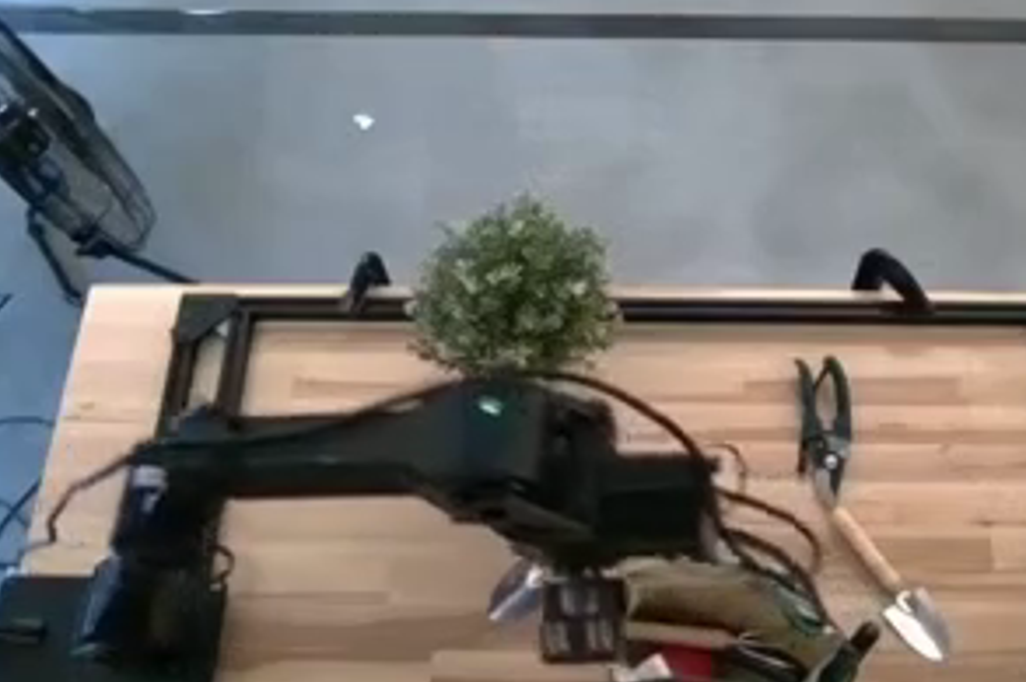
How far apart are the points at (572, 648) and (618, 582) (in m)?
0.062
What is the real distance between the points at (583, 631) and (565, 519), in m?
0.151
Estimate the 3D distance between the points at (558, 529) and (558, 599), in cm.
17.6
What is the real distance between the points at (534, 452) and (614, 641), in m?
0.189
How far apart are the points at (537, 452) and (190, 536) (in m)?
0.234
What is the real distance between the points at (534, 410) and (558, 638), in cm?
19.7
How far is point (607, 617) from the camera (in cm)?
73.9
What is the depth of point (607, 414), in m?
0.773
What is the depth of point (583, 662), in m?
0.739
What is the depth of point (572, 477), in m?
0.628
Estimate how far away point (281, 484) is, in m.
0.631
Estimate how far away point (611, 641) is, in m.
0.737
